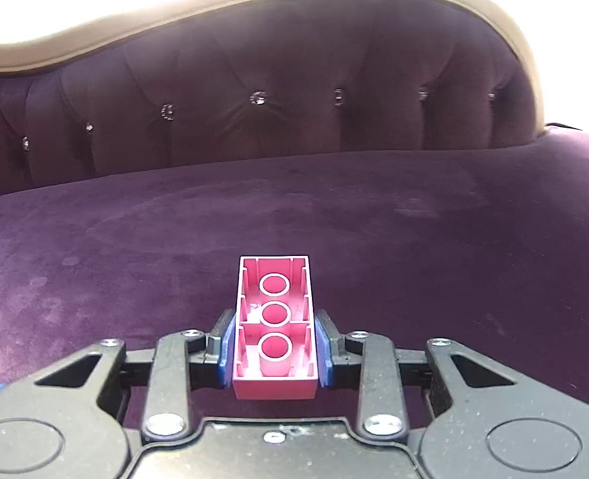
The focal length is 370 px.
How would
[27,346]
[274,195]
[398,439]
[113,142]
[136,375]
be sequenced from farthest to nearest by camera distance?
[113,142] > [274,195] > [27,346] > [136,375] > [398,439]

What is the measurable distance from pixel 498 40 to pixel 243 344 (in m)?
0.433

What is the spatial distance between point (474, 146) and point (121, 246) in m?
0.382

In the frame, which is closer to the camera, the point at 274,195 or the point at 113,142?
the point at 274,195

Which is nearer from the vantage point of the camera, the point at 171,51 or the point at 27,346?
the point at 27,346

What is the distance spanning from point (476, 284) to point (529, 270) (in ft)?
0.158

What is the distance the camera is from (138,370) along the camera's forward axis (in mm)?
84

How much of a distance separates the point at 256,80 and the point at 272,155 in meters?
0.079

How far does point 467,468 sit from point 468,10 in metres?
0.443

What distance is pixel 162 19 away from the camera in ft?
1.073

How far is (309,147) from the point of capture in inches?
14.50

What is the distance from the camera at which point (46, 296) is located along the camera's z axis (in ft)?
0.708

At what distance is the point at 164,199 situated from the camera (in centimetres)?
30.9

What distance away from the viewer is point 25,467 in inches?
1.48

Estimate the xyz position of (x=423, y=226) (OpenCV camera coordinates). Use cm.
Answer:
(9.6, -0.9, 26.5)

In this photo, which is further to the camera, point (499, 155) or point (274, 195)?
point (499, 155)

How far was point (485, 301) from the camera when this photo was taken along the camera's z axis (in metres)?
0.203

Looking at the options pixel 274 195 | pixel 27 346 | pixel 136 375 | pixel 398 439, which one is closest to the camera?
pixel 398 439

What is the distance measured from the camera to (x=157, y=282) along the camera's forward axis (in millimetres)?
228

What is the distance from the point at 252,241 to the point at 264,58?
198 millimetres

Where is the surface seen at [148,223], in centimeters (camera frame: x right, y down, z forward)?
(-11.6, -1.2, 28.0)

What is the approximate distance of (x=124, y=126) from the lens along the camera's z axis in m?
0.350

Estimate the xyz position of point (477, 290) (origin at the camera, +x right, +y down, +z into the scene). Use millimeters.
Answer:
(114, 32, 211)
